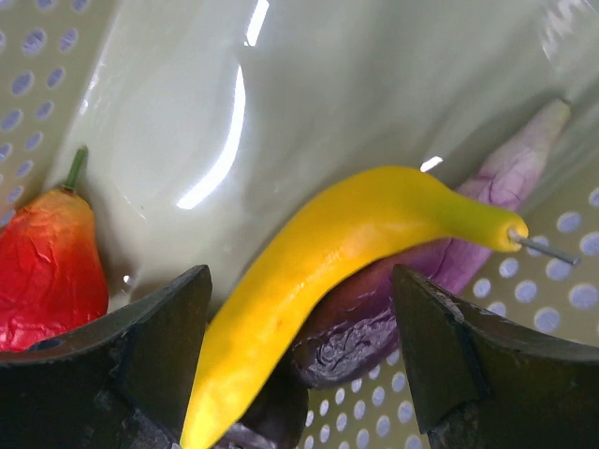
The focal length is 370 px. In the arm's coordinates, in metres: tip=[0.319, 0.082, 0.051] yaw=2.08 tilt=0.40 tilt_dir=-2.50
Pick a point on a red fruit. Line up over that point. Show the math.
Red fruit: pixel (52, 281)
Where the gripper would land: (299, 270)
Error right in the image ≈ -0.105 m
Error up in the image ≈ -0.006 m
Image right, in the arm's axes = (cos(yaw), sin(yaw)) = (cos(2.08), sin(2.08)) = (-0.487, 0.873)
Image up, in the arm's axes = (-sin(yaw), cos(yaw)) = (-0.873, -0.487)
Move = error right * image right + error up * image up = -0.105 * (-0.487, 0.873) + (-0.006) * (-0.873, -0.487) = (0.056, -0.089) m
Goal = tip + move = (0.319, 0.082) + (0.056, -0.089) = (0.375, -0.007) m
Distance to move = sqrt(0.056^2 + (-0.089)^2) = 0.105 m
Lined up before the move (within 0.02 m)? 0.105 >= 0.02, so no
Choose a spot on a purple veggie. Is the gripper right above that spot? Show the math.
Purple veggie: pixel (348, 334)
Where the gripper would land: (299, 270)
Error right in the image ≈ 0.022 m
Error up in the image ≈ -0.038 m
Image right, in the arm's axes = (cos(yaw), sin(yaw)) = (cos(2.08), sin(2.08)) = (-0.487, 0.873)
Image up, in the arm's axes = (-sin(yaw), cos(yaw)) = (-0.873, -0.487)
Move = error right * image right + error up * image up = 0.022 * (-0.487, 0.873) + (-0.038) * (-0.873, -0.487) = (0.022, 0.038) m
Goal = tip + move = (0.319, 0.082) + (0.022, 0.038) = (0.341, 0.120) m
Distance to move = sqrt(0.022^2 + 0.038^2) = 0.044 m
Lined up (within 0.02 m)? 0.044 >= 0.02, so no
